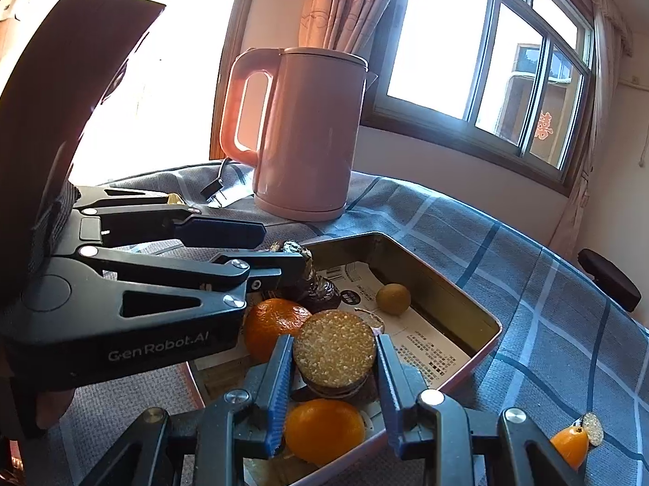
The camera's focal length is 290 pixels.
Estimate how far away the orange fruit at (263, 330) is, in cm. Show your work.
Physical size ≈ 4.0 cm
Edge pixels: (246, 347), (293, 302)
Size in pixels = √((293 − 246)² + (347 − 302)²) = 65 px
Distance = focal length × physical size ÷ size in pixels = 290 × 4.0 ÷ 65 = 17.8 cm
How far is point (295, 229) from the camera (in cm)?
33.6
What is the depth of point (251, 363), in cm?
17.3
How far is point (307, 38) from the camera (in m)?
0.735
